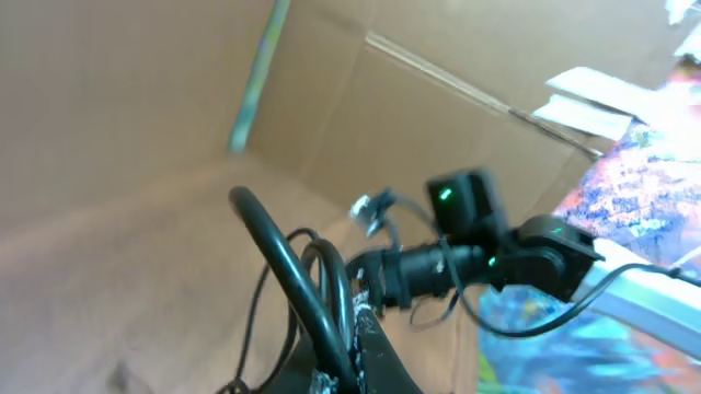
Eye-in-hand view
Give me the range from the camera to pixel x=145, y=70. Roughly is fine. about 0.63 m
For this image, determine the depth of pixel x=343, y=226. Roughly is fine. about 0.95 m
What's the length of the vector from pixel x=53, y=69 to pixel x=272, y=281? Roughly is fine. about 0.47 m
Between pixel x=272, y=281 and pixel x=475, y=129, which is further from where the shot was taken? pixel x=475, y=129
Estimate, in the real 3D scene, the distance from pixel x=541, y=200 to pixel x=343, y=226. Roughly is fine. about 0.49 m
Give me the range from the camera to pixel x=53, y=69. Roughly is fine. about 0.49 m
From the camera, how far is pixel x=541, y=200? Roughly is fine. about 0.84 m
Estimate how far from the lens pixel x=215, y=180 is. Roughly is fine. about 0.88 m
